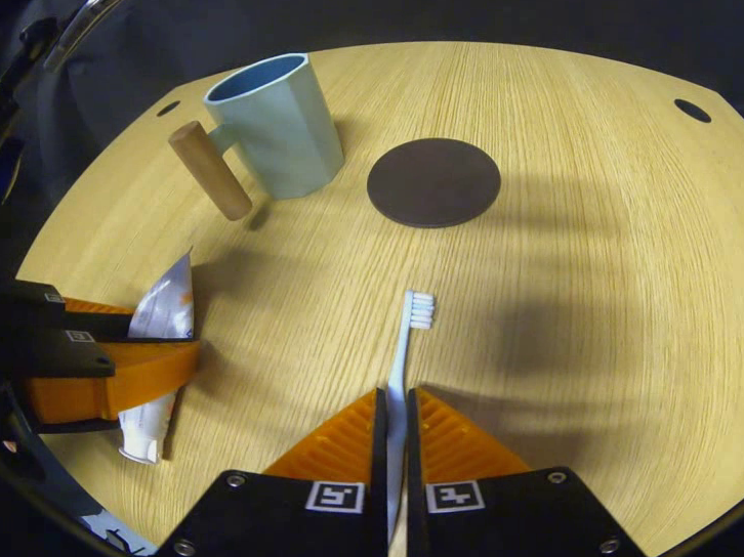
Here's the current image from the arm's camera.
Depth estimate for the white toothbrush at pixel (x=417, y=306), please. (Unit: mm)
171
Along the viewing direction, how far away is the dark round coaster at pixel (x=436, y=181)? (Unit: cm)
22.0
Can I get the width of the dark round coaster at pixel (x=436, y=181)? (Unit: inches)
3.7
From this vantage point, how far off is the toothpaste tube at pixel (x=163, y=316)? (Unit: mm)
174
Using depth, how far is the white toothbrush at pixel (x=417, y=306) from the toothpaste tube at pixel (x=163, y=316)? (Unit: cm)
16.3
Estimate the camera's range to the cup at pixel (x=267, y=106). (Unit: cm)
17.1
